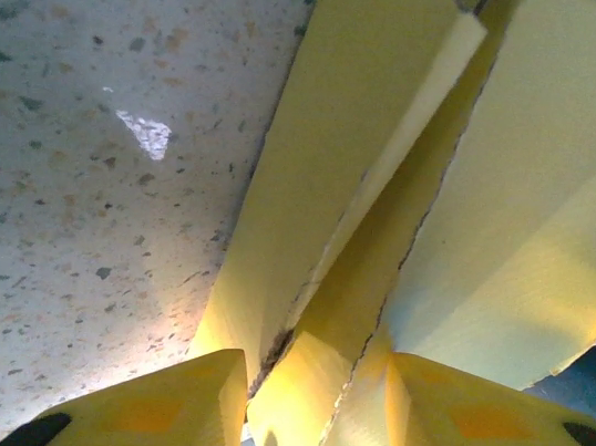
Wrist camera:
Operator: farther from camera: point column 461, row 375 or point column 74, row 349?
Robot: Farther: point column 74, row 349
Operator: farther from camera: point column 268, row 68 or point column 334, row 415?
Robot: Farther: point column 334, row 415
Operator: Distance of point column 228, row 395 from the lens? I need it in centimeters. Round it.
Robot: 8 centimeters from the camera.
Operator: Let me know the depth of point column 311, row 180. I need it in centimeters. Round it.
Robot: Approximately 8 centimeters.
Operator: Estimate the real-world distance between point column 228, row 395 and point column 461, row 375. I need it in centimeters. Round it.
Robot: 4 centimeters or so.
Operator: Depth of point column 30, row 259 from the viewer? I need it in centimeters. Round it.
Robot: It's 9 centimeters away.
